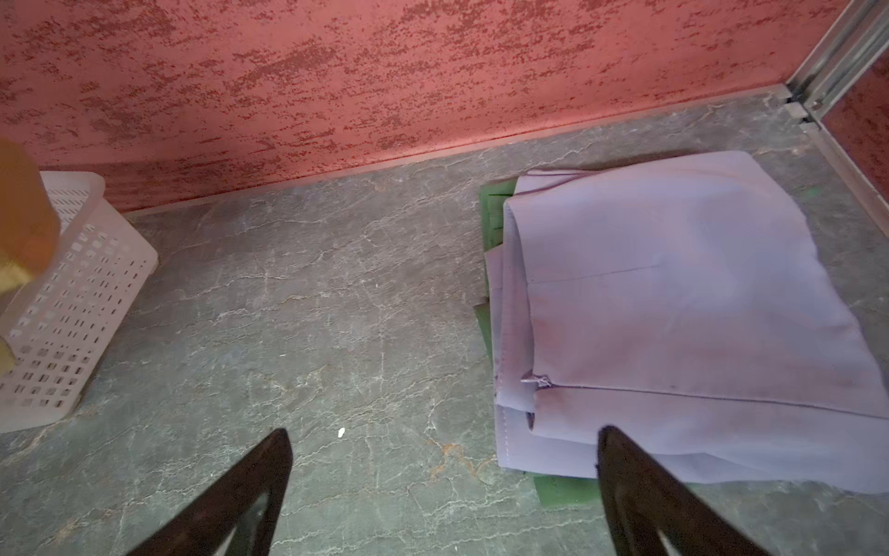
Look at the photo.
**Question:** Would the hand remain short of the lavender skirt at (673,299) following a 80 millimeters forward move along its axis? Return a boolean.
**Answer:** True

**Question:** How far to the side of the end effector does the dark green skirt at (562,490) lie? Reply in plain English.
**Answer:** Looks like 84 millimeters to the right.

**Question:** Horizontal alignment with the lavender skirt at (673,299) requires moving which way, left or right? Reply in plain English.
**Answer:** Confirmed: right.

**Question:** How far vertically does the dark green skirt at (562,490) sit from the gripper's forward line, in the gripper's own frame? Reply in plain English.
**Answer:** Approximately 133 millimeters down.

